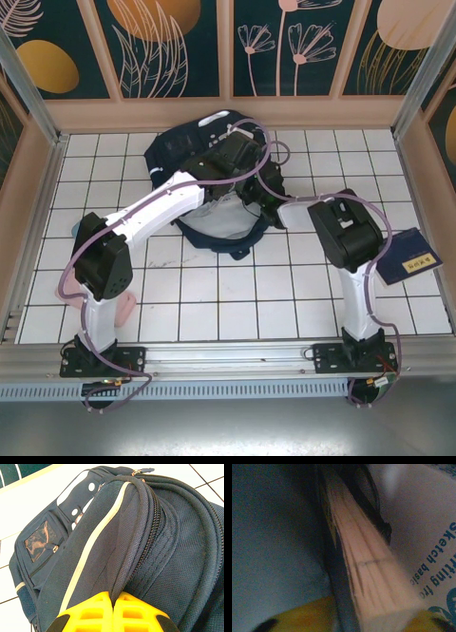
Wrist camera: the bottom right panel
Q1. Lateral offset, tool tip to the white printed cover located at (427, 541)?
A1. Best guess: 3.7 centimetres right.

